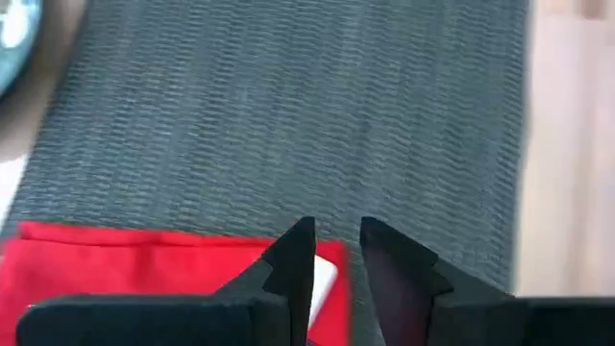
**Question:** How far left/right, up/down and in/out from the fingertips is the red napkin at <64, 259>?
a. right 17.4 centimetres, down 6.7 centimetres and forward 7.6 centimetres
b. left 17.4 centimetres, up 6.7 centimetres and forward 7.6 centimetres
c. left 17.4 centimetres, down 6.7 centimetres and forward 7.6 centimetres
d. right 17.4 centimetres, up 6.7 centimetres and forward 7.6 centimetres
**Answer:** c. left 17.4 centimetres, down 6.7 centimetres and forward 7.6 centimetres

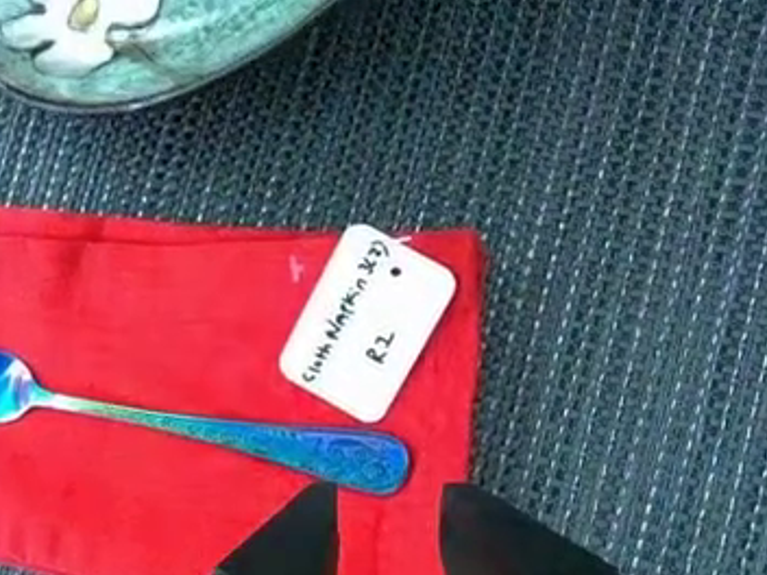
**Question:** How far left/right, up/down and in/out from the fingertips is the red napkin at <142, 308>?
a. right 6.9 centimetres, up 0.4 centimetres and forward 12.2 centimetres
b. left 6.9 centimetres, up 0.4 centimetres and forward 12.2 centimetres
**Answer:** b. left 6.9 centimetres, up 0.4 centimetres and forward 12.2 centimetres

